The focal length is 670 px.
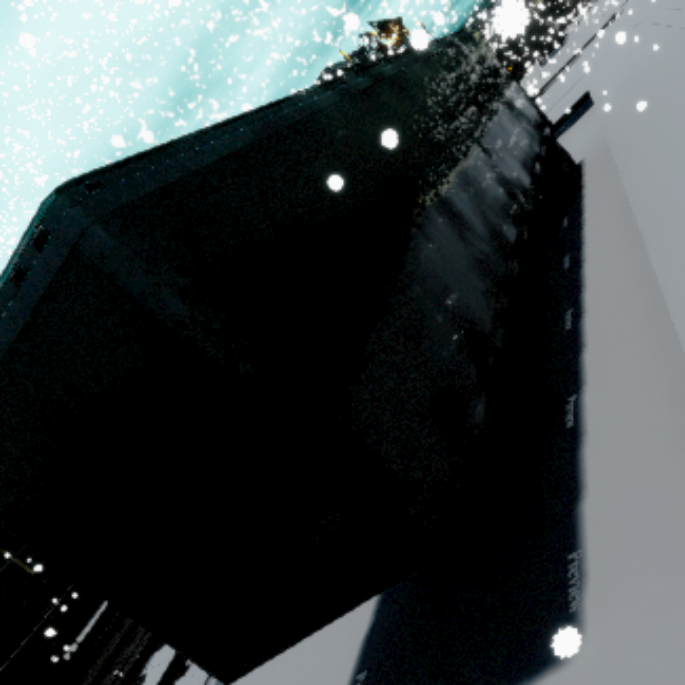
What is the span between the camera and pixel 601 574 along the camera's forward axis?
443 centimetres

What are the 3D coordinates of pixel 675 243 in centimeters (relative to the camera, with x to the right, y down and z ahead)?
(341, -98, 678)

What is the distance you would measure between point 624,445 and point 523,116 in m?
10.8

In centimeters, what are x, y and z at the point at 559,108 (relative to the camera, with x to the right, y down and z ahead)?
(805, -827, 2550)

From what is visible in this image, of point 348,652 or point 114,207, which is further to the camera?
point 348,652

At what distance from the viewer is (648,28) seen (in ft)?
73.4

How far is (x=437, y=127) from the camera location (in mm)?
9375

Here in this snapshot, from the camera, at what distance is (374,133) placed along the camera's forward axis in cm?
746

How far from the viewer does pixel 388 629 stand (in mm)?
6349

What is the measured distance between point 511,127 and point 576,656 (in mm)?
10952

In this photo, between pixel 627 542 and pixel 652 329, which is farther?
pixel 652 329

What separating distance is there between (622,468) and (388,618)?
286 cm

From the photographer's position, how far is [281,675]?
762 cm

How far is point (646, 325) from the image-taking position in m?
7.01

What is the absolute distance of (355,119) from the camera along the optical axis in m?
7.33

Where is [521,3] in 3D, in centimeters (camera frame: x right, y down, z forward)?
(92, -164, 360)

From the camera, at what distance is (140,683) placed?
10578 millimetres

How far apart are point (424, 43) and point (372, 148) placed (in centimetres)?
132

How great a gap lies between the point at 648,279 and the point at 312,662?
595cm

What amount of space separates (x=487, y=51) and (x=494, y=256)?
403 inches

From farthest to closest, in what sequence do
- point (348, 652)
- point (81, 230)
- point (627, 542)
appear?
point (348, 652), point (627, 542), point (81, 230)

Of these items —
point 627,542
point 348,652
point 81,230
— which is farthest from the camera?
point 348,652

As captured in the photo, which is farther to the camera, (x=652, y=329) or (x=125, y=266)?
(x=652, y=329)
